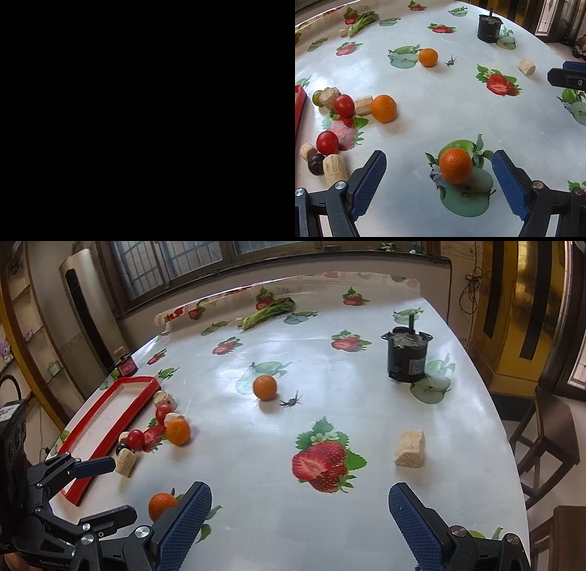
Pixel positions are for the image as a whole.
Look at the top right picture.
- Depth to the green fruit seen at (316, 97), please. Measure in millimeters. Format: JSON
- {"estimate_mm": 202}
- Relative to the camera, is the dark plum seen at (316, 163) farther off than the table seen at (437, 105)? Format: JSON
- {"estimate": false}
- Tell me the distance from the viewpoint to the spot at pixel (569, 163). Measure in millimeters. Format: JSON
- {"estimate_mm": 170}
